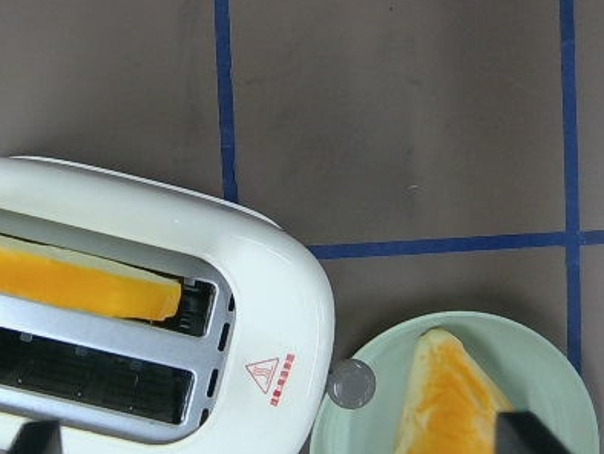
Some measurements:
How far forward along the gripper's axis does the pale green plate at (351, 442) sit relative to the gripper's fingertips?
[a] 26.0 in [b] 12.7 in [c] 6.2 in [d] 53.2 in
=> b
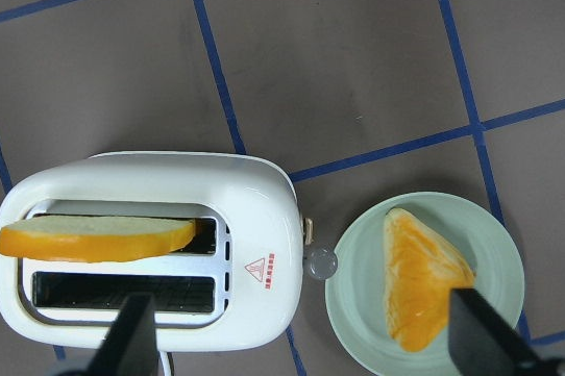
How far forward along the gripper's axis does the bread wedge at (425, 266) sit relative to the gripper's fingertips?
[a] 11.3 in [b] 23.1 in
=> a
